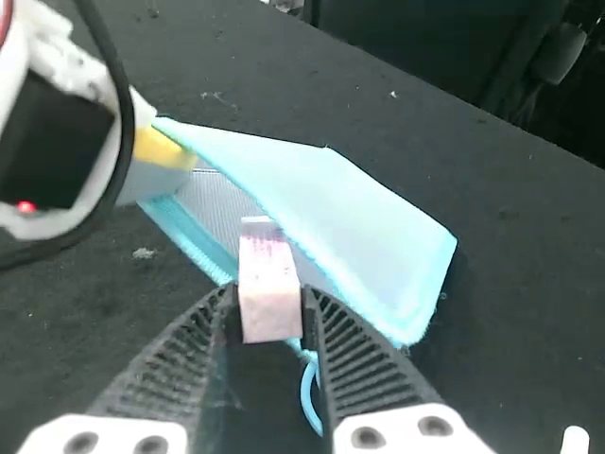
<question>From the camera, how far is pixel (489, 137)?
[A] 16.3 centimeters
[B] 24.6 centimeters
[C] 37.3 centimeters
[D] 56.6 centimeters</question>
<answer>C</answer>
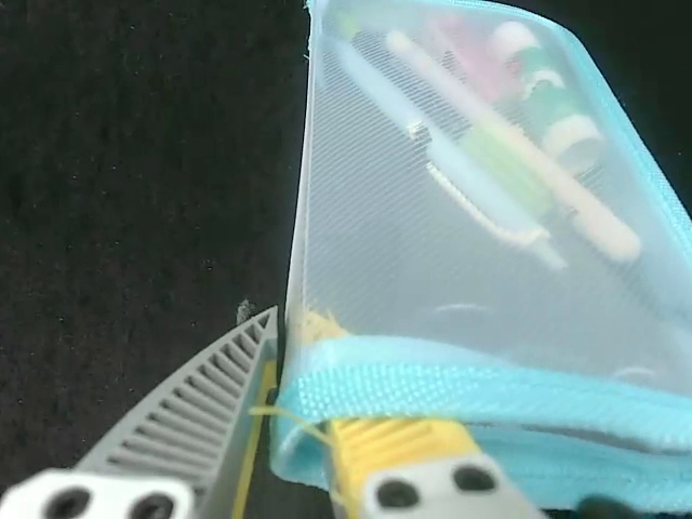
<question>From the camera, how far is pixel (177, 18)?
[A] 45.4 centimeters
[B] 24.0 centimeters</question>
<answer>B</answer>
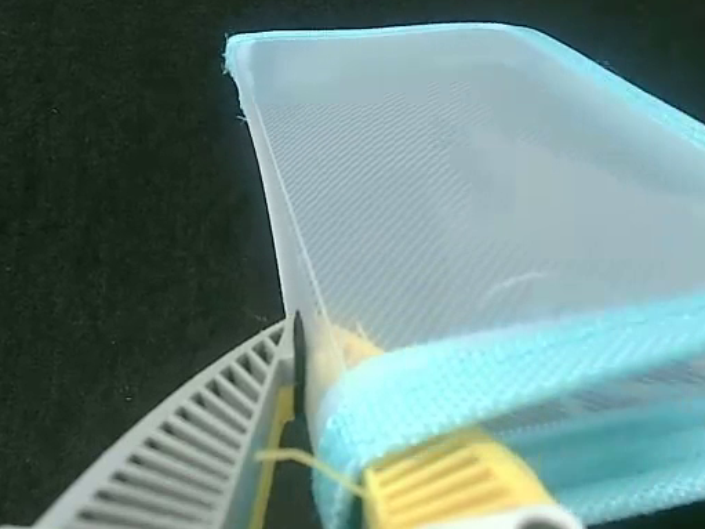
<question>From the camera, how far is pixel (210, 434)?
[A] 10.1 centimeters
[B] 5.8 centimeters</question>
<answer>A</answer>
